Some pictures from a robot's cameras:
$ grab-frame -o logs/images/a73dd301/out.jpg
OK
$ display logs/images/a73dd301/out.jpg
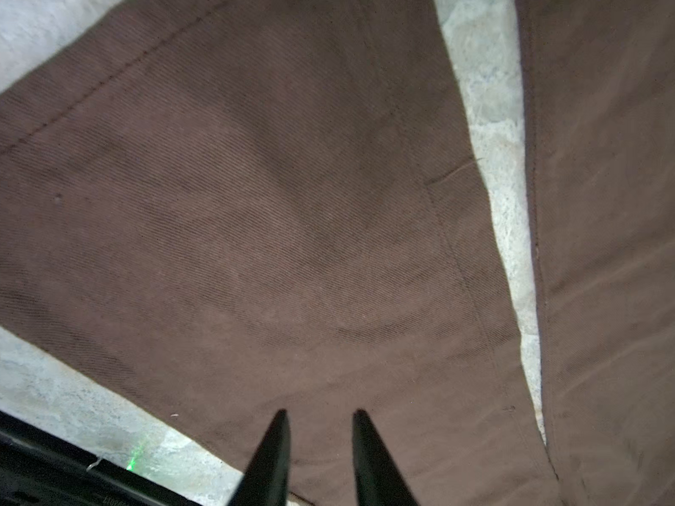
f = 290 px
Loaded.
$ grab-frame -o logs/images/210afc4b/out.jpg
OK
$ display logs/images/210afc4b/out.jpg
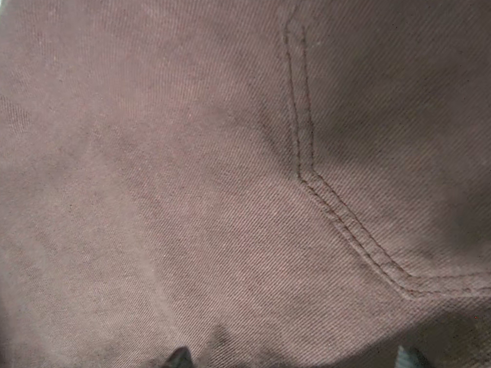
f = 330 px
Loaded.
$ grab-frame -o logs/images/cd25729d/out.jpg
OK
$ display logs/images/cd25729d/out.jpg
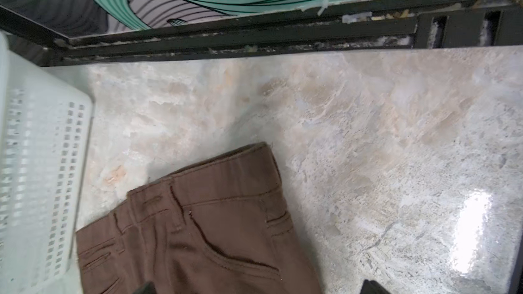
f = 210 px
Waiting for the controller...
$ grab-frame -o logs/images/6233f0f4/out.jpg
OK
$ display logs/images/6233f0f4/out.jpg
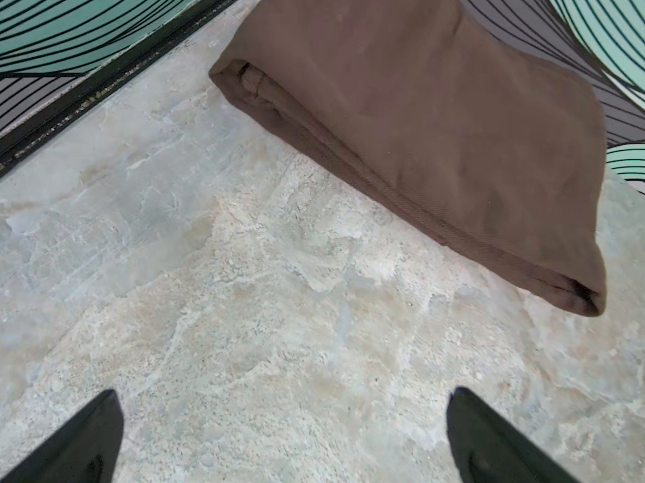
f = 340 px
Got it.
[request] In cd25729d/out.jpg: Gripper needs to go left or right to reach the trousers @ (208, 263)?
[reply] With respect to the fingers, the trousers @ (208, 263) is located on the left.
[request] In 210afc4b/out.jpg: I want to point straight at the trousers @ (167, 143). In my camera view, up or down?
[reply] In the wrist camera frame, the gripper points at the trousers @ (167, 143) by going up.
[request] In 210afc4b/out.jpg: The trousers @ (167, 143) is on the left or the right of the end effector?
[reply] The lateral correction needed for the trousers @ (167, 143) is to the left.
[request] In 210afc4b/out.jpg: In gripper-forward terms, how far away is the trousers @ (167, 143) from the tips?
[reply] Along the tool axis, the trousers @ (167, 143) sits beyond the tool tip by 0.088 meters.
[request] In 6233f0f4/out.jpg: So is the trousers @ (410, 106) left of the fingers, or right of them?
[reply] The lateral correction needed for the trousers @ (410, 106) is to the right.
